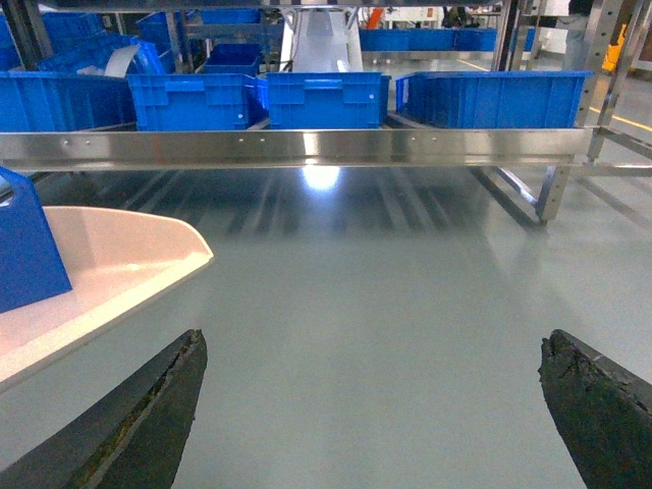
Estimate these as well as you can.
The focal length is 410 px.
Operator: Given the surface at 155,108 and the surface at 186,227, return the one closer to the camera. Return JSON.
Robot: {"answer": "surface at 186,227"}
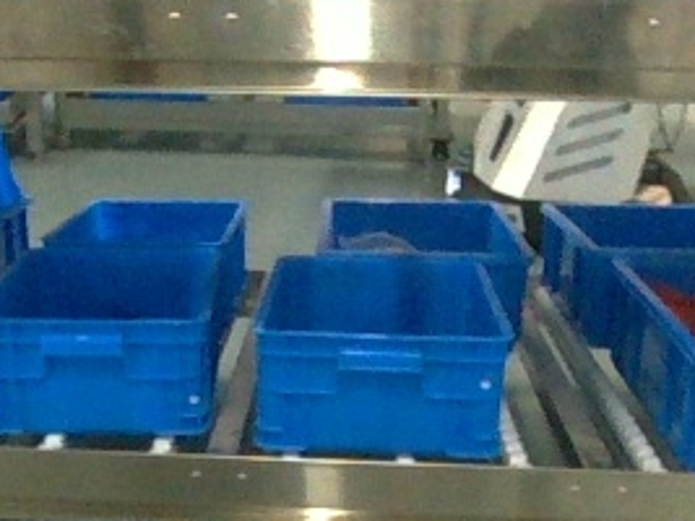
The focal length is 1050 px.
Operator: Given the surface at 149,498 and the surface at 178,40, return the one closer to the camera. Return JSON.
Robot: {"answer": "surface at 178,40"}
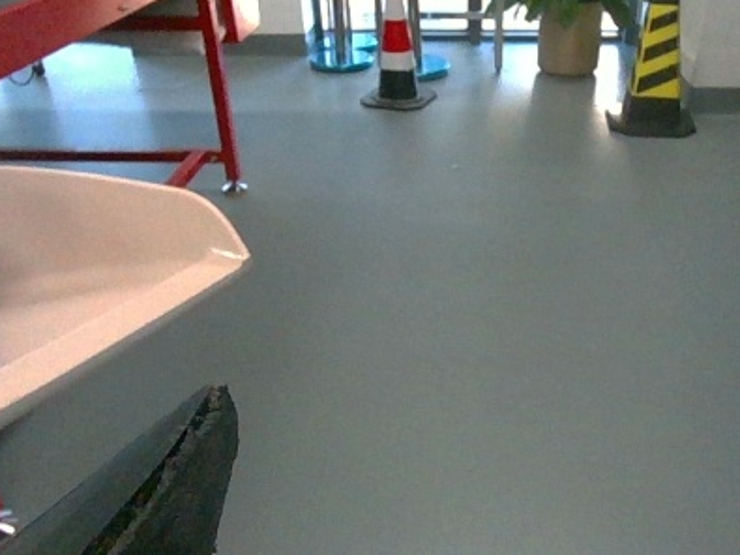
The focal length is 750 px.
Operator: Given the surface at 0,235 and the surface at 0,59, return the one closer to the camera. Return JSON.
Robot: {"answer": "surface at 0,235"}
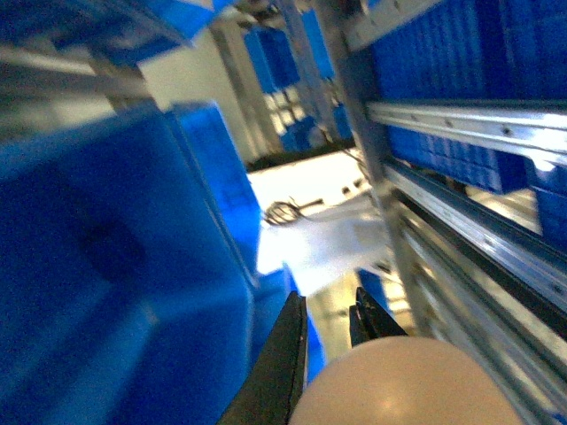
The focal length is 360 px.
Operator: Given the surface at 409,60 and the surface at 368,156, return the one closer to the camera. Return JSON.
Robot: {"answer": "surface at 409,60"}
